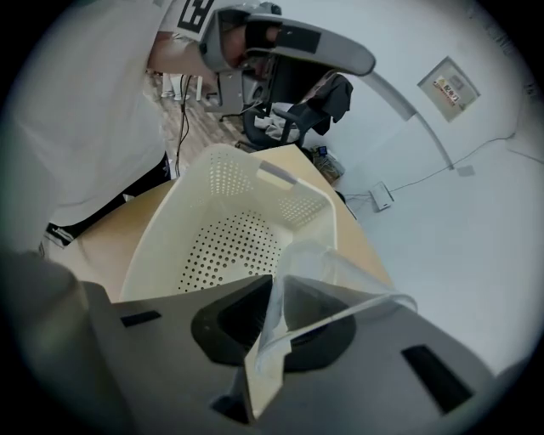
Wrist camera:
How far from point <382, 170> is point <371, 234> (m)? 0.76 meters
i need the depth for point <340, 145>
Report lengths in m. 1.40 meters
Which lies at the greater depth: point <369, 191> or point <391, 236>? Point <369, 191>
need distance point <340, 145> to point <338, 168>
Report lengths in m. 0.30 meters
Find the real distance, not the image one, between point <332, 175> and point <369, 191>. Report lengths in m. 0.52 meters
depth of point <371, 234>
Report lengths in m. 1.28 meters
